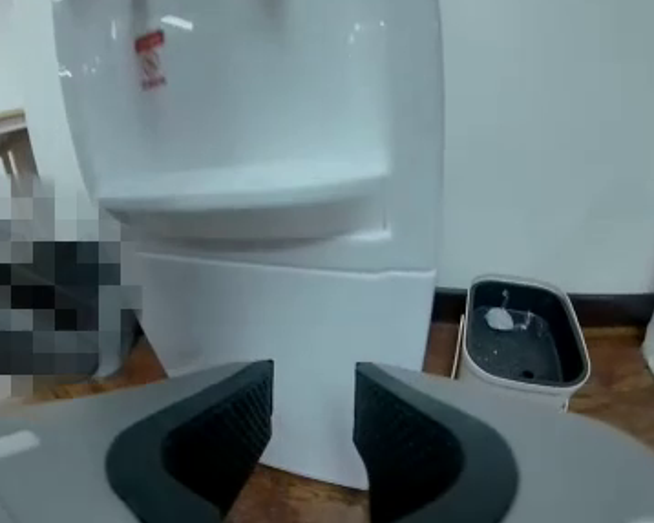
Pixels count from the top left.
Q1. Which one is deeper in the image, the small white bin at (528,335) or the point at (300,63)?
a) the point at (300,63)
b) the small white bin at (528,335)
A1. b

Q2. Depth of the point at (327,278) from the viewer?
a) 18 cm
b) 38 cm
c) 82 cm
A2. a

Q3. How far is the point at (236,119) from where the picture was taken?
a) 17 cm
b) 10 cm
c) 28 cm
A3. a

